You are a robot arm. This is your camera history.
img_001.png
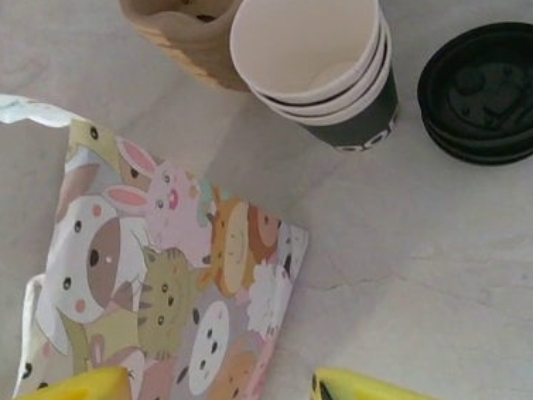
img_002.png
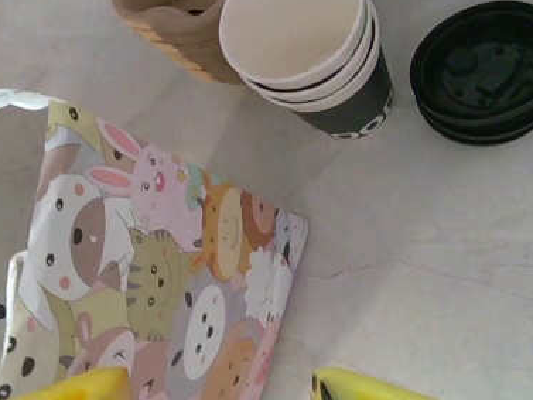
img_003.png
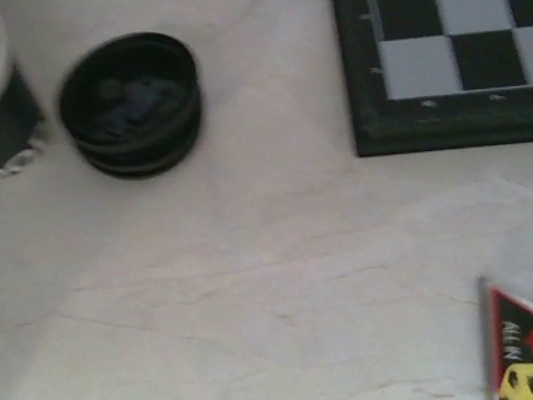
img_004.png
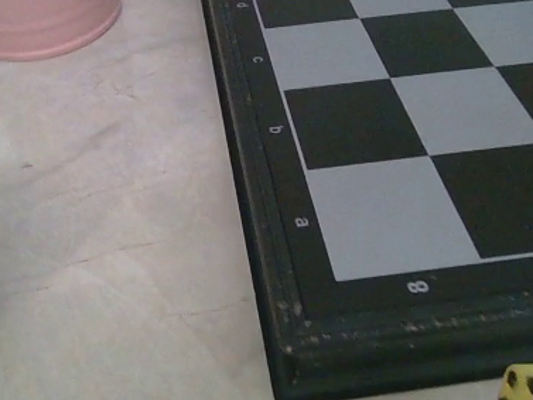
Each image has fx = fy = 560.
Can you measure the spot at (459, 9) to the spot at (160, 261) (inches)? approximately 6.3 inches
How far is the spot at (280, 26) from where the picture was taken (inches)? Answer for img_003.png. approximately 15.9 inches
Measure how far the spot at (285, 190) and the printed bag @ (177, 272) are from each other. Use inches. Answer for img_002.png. approximately 7.9 inches
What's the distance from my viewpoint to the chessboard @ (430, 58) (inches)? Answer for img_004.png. approximately 8.5 inches
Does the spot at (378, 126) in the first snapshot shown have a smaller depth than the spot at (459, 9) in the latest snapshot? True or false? false
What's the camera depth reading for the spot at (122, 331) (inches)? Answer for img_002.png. approximately 9.0 inches
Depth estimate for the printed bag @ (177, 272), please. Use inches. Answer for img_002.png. approximately 10.5 inches
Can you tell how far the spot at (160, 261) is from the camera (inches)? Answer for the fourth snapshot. approximately 8.0 inches
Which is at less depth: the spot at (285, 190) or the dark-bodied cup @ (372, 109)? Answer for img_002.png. the dark-bodied cup @ (372, 109)
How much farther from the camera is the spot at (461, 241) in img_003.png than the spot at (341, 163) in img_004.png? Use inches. 6.5 inches
